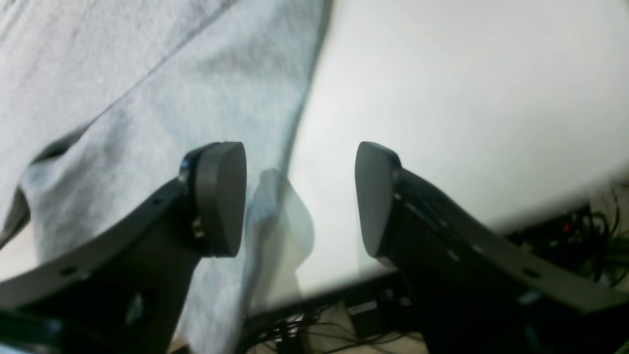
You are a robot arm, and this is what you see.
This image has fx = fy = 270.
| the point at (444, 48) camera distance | 17.4 centimeters |
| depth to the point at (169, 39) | 20.3 centimeters |
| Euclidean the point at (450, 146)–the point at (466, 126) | 1.5 centimeters |
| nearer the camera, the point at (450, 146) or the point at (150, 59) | The point at (450, 146) |
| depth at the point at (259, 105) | 19.1 centimeters |
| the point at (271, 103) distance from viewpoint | 19.1 centimeters |
